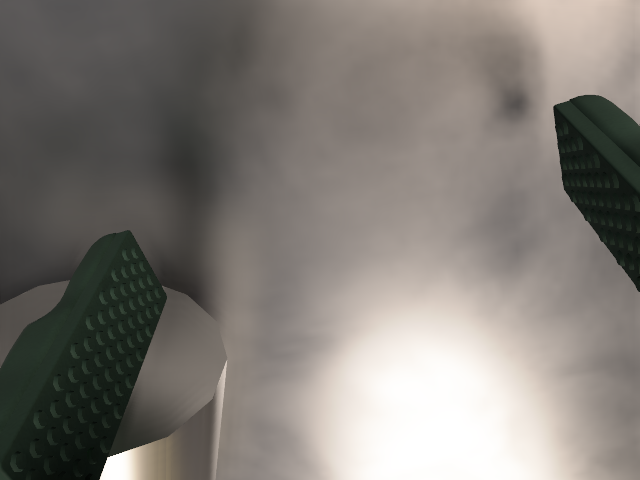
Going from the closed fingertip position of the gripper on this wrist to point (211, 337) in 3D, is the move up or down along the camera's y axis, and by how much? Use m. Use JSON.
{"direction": "down", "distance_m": 0.035}

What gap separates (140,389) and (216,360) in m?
0.022

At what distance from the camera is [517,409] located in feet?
0.719

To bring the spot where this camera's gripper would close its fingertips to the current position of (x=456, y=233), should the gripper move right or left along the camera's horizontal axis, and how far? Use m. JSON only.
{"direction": "right", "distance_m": 0.035}

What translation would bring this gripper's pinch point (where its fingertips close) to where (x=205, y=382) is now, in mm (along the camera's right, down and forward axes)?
(-35, 45, 14)

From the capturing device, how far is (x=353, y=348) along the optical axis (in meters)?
0.206

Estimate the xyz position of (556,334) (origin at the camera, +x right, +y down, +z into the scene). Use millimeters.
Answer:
(78, 31, 201)

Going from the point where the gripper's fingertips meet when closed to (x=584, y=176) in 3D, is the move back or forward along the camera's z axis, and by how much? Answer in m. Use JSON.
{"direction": "back", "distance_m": 0.024}

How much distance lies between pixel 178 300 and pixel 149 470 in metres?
0.054

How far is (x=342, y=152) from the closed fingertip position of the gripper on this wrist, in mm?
28

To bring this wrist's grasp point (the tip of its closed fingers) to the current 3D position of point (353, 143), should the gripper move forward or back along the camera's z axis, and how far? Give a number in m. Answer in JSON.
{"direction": "forward", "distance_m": 0.021}

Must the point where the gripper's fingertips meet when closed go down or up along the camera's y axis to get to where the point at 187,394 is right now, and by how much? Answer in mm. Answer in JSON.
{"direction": "down", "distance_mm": 47}

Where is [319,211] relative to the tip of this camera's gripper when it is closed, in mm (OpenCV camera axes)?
(-5, -1, 32)

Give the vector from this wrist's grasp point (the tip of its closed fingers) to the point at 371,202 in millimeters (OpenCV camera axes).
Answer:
(10, -3, 31)

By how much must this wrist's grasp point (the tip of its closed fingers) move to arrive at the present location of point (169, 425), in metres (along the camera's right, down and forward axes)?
(-0.041, 0.052, 0.000)

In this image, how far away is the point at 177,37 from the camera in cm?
15.3

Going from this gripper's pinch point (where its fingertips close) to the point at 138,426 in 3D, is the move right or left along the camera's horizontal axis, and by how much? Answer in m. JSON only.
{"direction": "left", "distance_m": 0.048}

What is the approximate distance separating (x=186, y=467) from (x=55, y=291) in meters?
0.066

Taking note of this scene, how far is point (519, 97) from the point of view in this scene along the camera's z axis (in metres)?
0.159

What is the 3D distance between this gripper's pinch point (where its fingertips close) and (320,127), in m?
0.030
